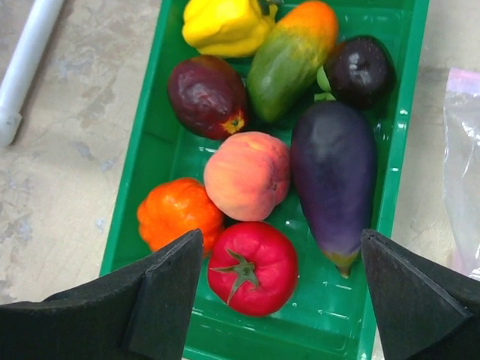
What's the lateral misalignment of the peach near (246, 172) relative to the jaws? Round it.
3 cm to the left

Suppose you drive the end effector forward by 8 cm. Would you still come up short of the peach near (246, 172)?
Yes

pointing line of jaws within 4 cm of the yellow pepper near (228, 25)
No

find the forward offset of the red tomato near (253, 268) from the fingertips along the gripper's pointing direction
Round it.
Roughly 5 cm

Say whether the arm needs to shift left or right to align with the red tomato near (253, 268).
Left

